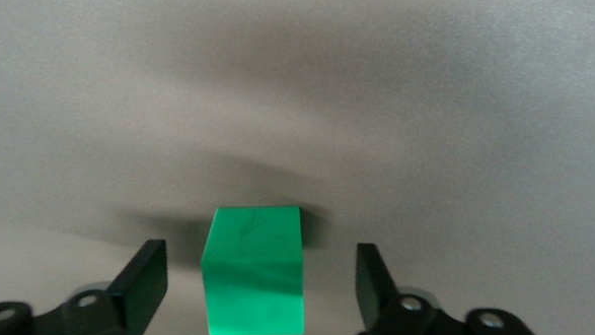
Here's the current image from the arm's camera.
<question>To center the green cube at column 253, row 269 on the gripper's axis, what sideways and vertical motion is required?</question>
<answer>left by 0.0 cm, up by 1.8 cm</answer>
